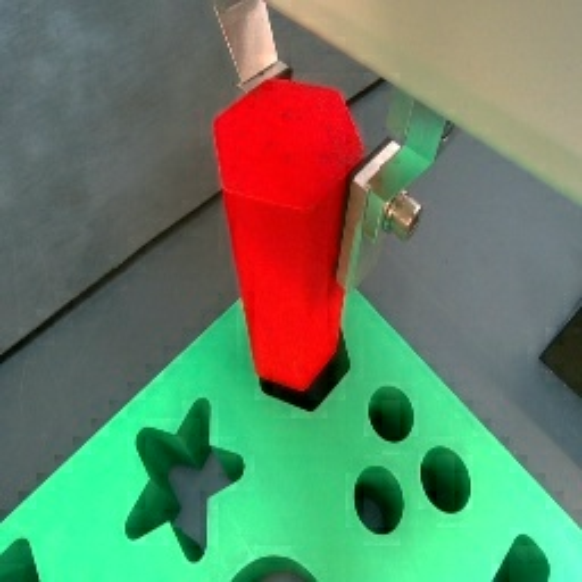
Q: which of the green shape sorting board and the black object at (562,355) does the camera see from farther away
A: the black object
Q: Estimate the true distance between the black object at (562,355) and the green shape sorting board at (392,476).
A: 0.141 m
